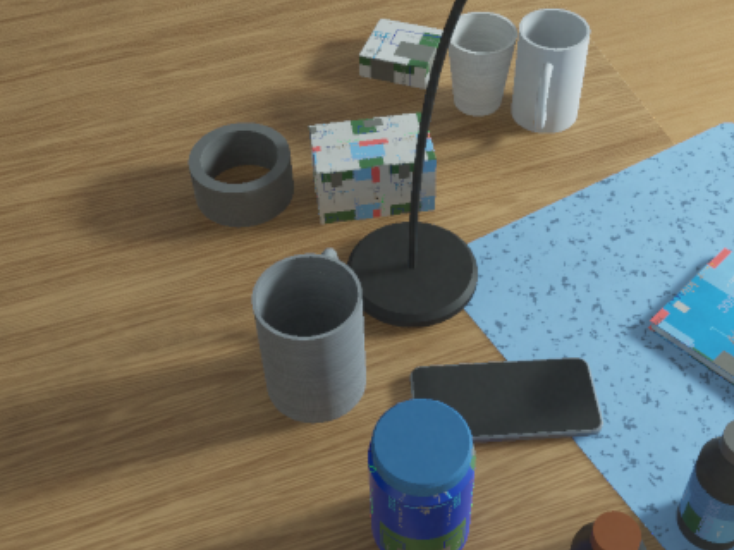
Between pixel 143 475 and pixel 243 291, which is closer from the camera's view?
pixel 143 475

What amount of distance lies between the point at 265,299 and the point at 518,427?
0.743 feet

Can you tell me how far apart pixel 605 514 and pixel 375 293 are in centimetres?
31.1

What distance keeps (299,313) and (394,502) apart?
0.730ft

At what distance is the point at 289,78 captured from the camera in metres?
1.13

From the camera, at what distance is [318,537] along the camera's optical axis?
2.548 feet

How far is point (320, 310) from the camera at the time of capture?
85.7 cm

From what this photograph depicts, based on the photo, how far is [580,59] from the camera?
3.262 feet

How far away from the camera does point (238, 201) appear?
0.96 metres

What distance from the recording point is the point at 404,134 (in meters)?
0.96

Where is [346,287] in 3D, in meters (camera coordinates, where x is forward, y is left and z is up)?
(0.815, 0.017, -0.010)

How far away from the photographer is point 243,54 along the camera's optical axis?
116.0 centimetres

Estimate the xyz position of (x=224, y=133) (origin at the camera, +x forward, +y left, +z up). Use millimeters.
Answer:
(1001, 143, 142)

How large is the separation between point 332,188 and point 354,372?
0.21m

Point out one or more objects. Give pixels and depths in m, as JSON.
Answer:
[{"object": "mug", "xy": [317, 363], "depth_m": 0.776}, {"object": "box", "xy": [370, 167], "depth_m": 0.933}]

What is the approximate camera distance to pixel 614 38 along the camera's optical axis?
243.9 centimetres
